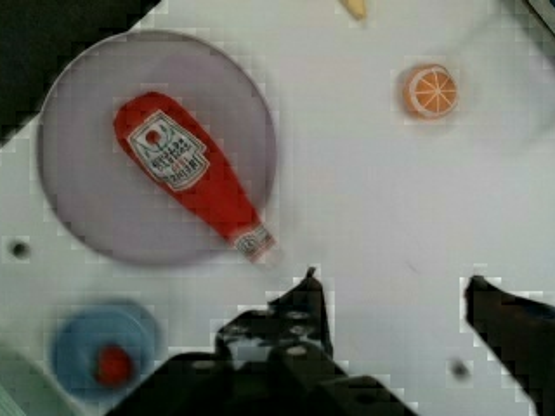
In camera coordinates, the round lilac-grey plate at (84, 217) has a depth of 55.9 cm.
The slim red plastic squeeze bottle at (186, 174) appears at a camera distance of 52.5 cm.
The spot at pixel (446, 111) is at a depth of 56.3 cm.
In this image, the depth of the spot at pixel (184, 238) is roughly 56.5 cm.
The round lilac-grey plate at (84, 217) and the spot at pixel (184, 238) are 10.4 cm apart.
